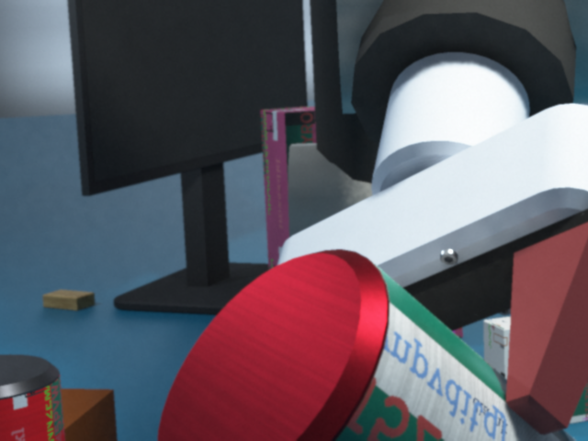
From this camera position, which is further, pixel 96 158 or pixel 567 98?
pixel 96 158

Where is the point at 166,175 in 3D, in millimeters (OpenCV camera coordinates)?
(-126, -45, 1146)

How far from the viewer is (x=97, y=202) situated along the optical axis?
2.089m

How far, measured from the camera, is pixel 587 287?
287 mm

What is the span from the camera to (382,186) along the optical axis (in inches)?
14.25

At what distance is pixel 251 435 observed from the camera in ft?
0.838

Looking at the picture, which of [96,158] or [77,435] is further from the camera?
[96,158]

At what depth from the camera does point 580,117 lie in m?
0.315

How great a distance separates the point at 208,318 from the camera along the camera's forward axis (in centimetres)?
115.1

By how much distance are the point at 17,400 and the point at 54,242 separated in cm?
118.1

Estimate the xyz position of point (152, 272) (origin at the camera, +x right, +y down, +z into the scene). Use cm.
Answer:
(-17.2, 6.3, 140.4)

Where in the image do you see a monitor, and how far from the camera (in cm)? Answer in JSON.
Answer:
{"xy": [182, 117], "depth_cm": 117.3}

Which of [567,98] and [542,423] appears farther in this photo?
[567,98]

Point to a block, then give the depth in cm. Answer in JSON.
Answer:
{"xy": [69, 299], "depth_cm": 121.4}

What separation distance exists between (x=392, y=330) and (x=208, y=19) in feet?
3.292

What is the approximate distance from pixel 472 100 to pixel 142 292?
35.98 inches

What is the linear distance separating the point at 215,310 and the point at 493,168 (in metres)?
0.854

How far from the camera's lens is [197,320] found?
1.145 m

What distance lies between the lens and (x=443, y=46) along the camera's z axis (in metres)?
0.378
